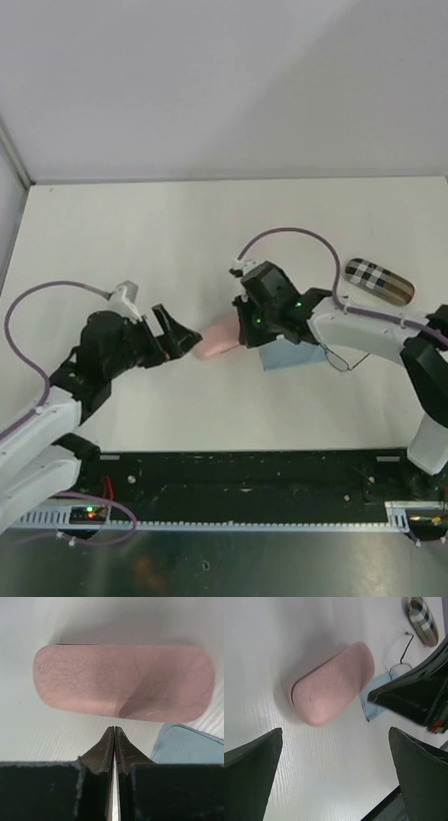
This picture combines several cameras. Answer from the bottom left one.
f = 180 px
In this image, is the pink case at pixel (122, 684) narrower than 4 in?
yes
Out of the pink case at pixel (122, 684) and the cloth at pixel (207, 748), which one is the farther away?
the cloth
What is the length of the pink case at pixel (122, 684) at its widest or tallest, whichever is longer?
6.1 in
